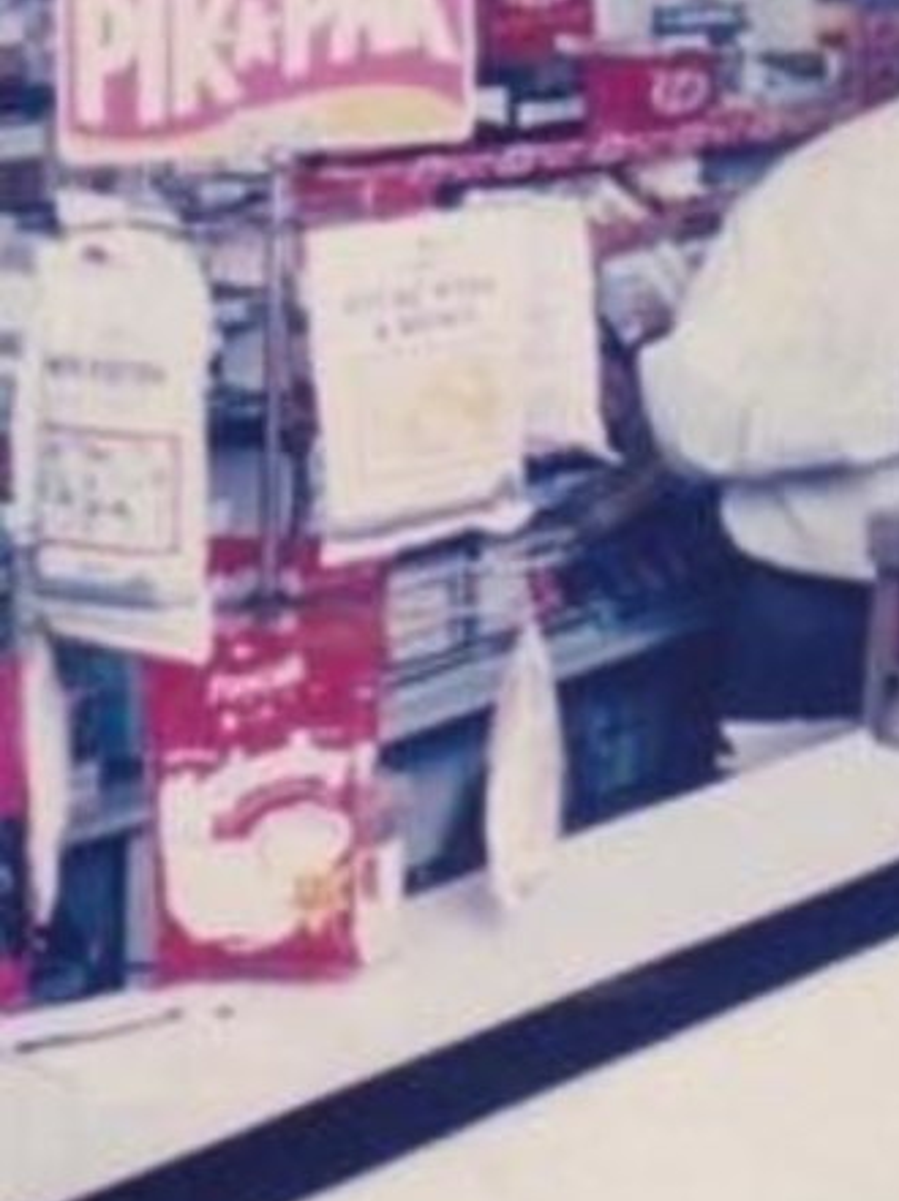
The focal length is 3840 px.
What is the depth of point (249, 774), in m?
2.240
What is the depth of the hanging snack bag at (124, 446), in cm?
219.7
